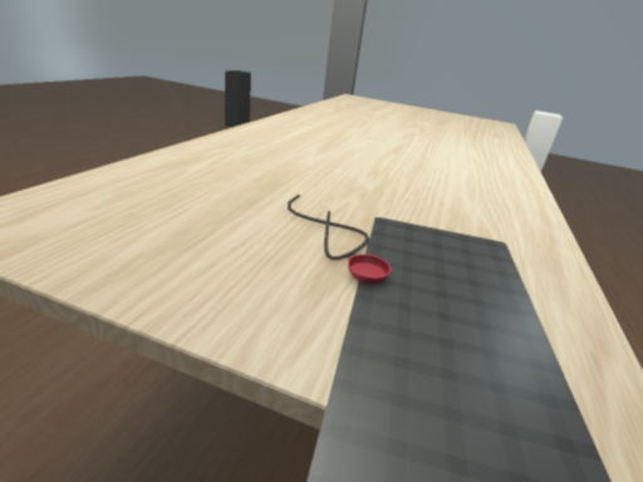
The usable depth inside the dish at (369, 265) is 1 centimetre.
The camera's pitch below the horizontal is 28°.
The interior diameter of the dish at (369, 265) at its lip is 5 centimetres.
